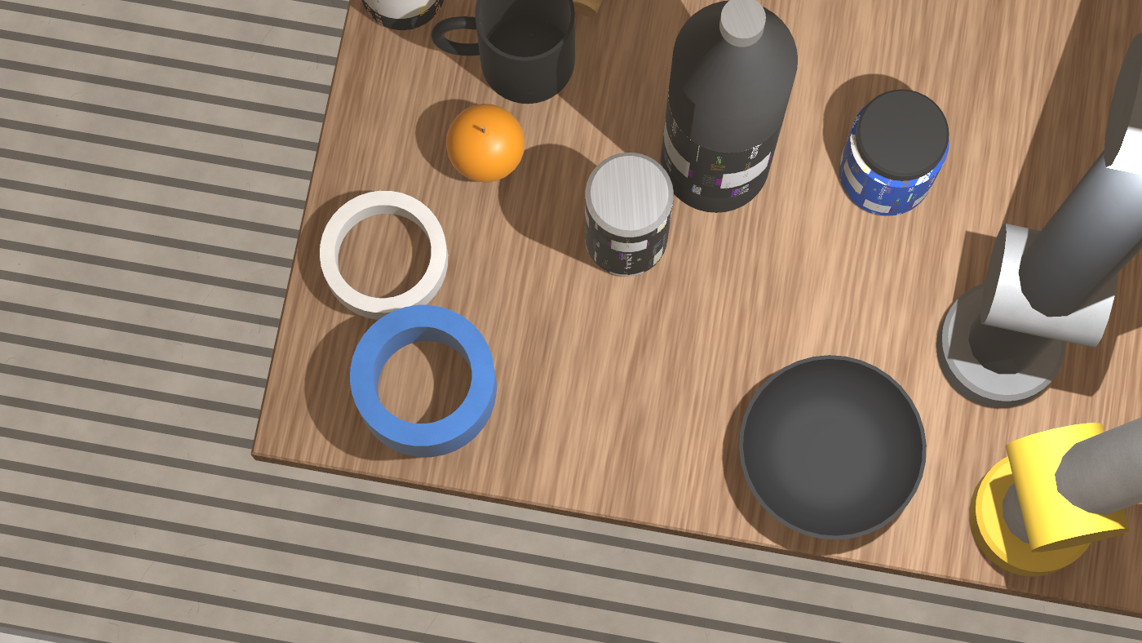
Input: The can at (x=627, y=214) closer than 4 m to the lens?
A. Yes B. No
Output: A.
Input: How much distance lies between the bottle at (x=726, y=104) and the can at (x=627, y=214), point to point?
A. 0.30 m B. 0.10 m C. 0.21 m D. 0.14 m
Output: D.
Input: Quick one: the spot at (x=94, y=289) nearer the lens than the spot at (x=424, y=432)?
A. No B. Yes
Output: A.
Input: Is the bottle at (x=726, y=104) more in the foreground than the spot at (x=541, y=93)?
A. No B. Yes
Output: B.
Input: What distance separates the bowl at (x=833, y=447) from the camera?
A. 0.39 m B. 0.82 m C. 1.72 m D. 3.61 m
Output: C.
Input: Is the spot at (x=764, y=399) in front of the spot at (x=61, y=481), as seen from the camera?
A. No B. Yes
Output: B.
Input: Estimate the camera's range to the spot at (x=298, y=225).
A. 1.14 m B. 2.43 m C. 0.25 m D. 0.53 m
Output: B.
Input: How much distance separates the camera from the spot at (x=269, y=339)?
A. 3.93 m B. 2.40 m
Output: B.
